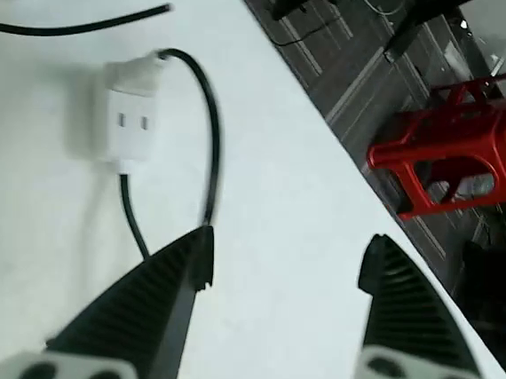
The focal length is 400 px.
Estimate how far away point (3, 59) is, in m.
0.190
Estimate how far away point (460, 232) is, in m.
1.828
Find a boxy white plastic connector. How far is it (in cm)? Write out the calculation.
Position in the image: (127, 83)
Edge pixels: (117, 171), (131, 60)
Size in the image = √((131 - 117)² + (171 - 60)²) = 112 px
Real size ≈ 5.7 cm
Depth = focal length × real size / size in the image = 400 × 5.7 / 112 = 20.4 cm
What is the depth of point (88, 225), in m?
0.207
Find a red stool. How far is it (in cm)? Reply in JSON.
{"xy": [468, 138], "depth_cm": 128.1}
